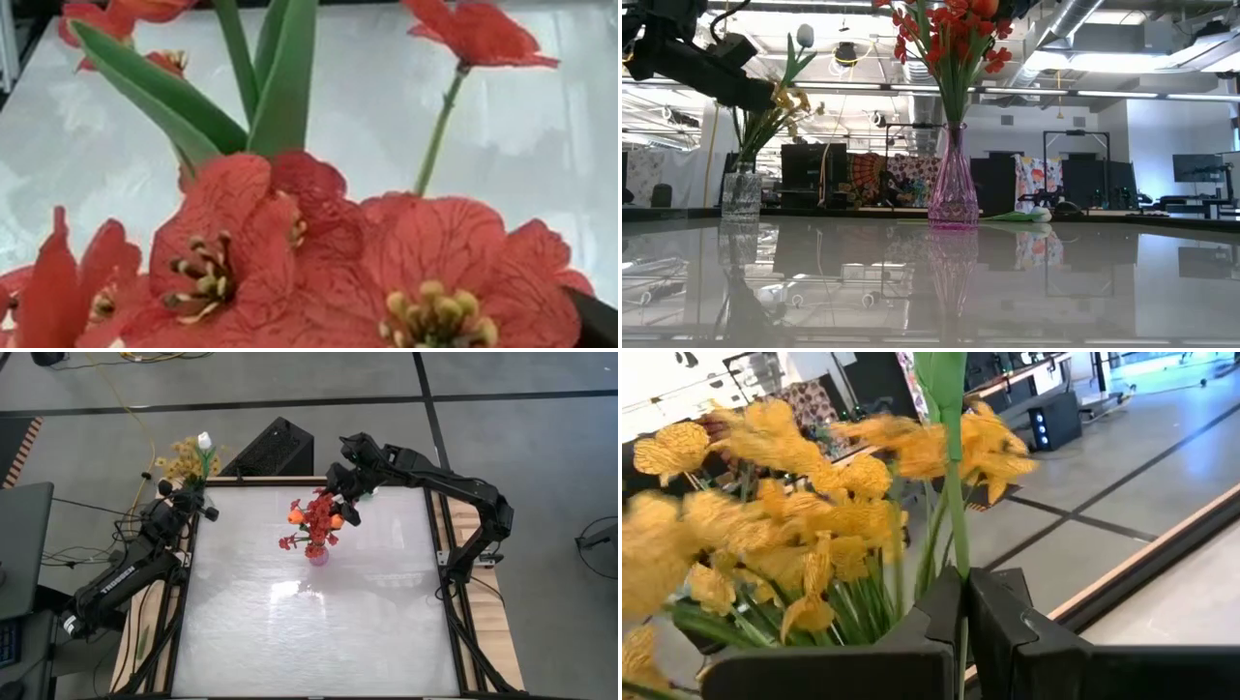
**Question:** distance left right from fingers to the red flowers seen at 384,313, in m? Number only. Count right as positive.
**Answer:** -0.007

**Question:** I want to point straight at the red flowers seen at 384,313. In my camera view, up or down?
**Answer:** up

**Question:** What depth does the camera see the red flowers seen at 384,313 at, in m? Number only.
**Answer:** 0.074

